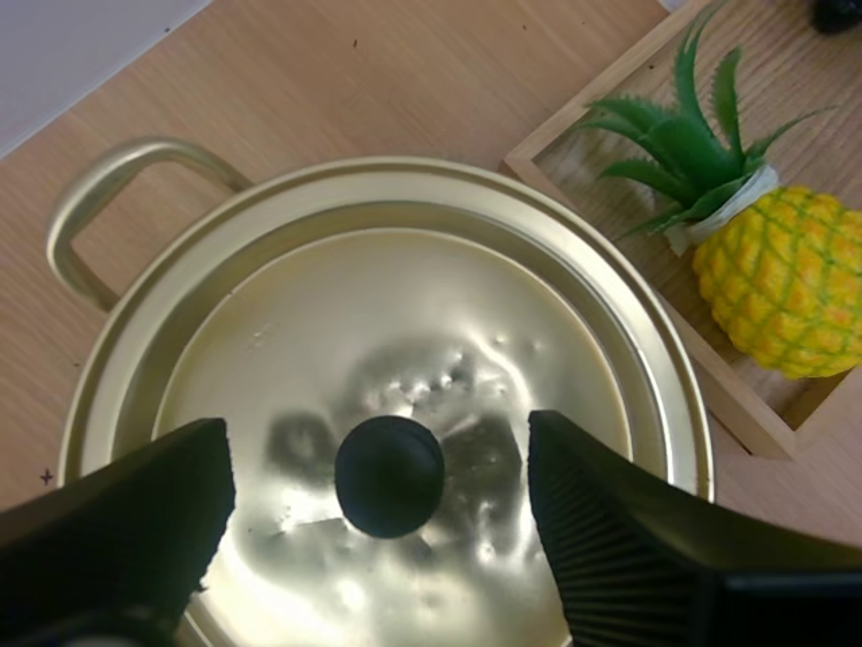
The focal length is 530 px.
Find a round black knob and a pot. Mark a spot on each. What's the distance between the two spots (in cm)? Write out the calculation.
Round black knob: at (391, 468), depth ≈ 12.3 cm
Pot: at (428, 293), depth ≈ 14.7 cm
Gap across the image ≈ 4.3 cm
Depth gap = 14.7 - 12.3 = 2.4 cm
Straight-line distance = √(gap across the image² + depth gap²) = √(4.3² + 2.4²) = 4.9 cm
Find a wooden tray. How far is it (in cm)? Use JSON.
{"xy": [795, 70], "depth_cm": 23.6}
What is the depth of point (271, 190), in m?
0.142
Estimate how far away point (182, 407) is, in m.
0.140
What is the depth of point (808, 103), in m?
0.234
